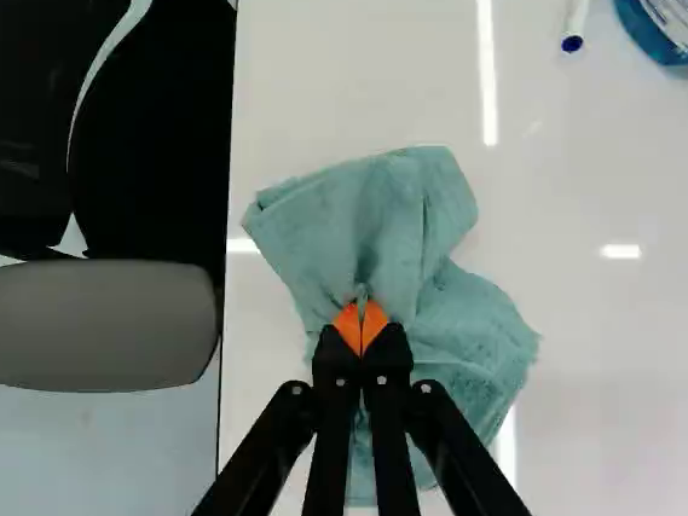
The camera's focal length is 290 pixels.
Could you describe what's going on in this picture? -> A black gripper with orange tips is pinching a crumpled blue-green cloth on a glossy white surface. A white marker and part of a round blue object are near the top right. On the left, beyond the edge of the surface, are black and grey shapes that look like part of a chair.
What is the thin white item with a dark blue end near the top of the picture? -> It looks like a marker.
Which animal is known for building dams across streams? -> The beaver.
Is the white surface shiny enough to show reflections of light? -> Yes, it shows bright reflections.
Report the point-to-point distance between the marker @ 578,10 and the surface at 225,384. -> About 427 millimetres
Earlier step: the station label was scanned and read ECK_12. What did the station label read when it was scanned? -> ECK_12
